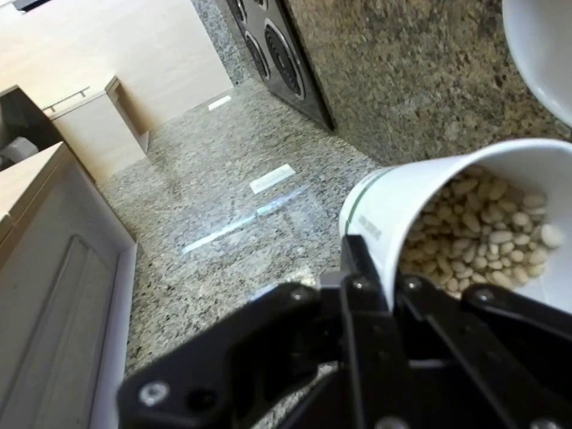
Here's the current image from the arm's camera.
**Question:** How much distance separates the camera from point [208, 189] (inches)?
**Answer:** 53.4 in

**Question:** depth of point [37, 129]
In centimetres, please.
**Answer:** 178.8 cm

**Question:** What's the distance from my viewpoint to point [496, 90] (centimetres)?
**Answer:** 43.7 cm

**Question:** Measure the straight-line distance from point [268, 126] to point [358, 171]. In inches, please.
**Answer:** 28.2 in

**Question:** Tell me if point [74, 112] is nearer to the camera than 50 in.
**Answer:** nope

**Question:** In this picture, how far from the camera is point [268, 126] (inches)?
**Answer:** 63.7 in

